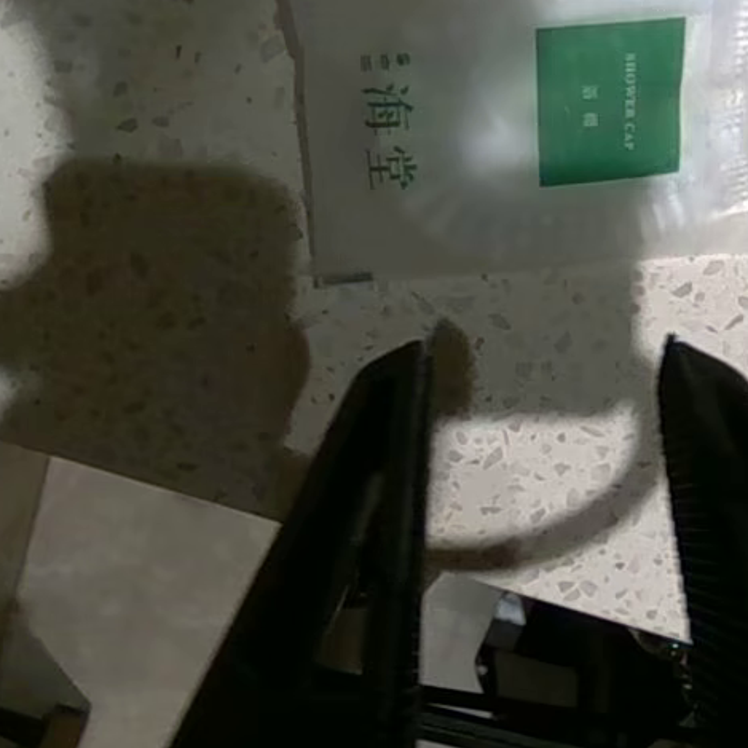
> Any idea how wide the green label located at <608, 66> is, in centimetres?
2.7 centimetres
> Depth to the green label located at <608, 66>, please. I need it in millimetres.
194 millimetres
